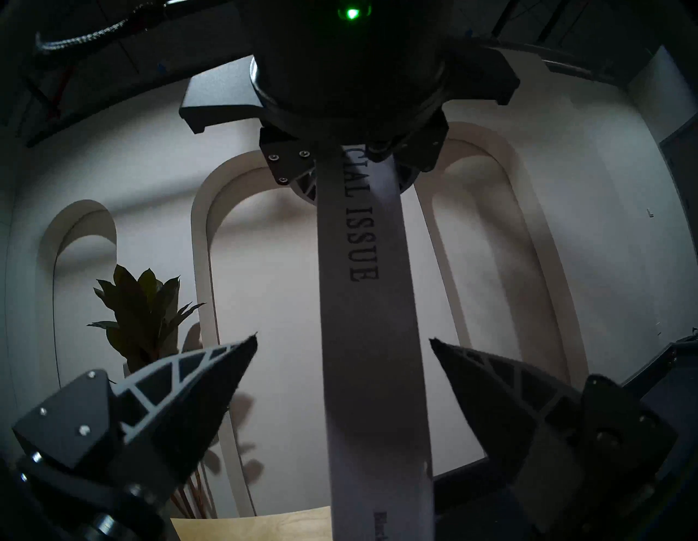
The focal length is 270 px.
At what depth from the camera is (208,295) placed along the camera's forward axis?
147.0 centimetres

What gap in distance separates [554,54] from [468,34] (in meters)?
1.142

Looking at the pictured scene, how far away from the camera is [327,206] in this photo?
0.405 feet

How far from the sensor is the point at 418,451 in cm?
9.4

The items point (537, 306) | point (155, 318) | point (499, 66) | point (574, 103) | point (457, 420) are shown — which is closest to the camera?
point (499, 66)

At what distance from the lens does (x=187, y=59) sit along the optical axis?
1631mm

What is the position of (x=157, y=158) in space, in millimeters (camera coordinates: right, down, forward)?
(-1186, -706, 1509)

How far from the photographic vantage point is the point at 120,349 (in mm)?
1030

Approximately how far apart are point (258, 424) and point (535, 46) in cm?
390.6

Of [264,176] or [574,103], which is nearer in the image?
[264,176]

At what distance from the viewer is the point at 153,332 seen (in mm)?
1123

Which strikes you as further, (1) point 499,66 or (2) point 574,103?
(2) point 574,103

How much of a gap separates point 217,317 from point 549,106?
9.361 ft

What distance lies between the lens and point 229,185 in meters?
1.691

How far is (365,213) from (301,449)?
5.392 ft

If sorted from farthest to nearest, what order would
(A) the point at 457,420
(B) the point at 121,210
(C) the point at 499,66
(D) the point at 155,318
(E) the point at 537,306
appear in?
(E) the point at 537,306
(B) the point at 121,210
(A) the point at 457,420
(D) the point at 155,318
(C) the point at 499,66

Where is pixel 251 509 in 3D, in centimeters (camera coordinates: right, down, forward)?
(-52.7, 133.4, 125.7)

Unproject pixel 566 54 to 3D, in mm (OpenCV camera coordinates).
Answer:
(2357, -2303, 2052)

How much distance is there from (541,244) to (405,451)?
1.964 meters

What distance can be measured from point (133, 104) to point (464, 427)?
2.990 m

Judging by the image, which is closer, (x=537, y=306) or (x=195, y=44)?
(x=537, y=306)

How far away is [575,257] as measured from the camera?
1464mm

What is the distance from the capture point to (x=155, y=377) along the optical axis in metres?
0.073
